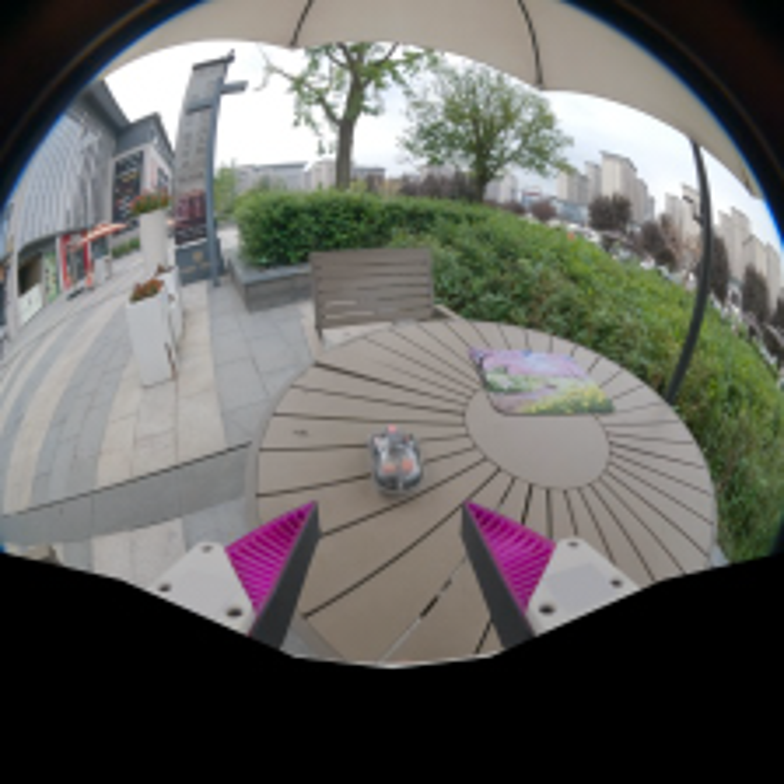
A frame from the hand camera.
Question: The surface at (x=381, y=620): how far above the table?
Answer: 0 millimeters

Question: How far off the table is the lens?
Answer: 281 millimeters

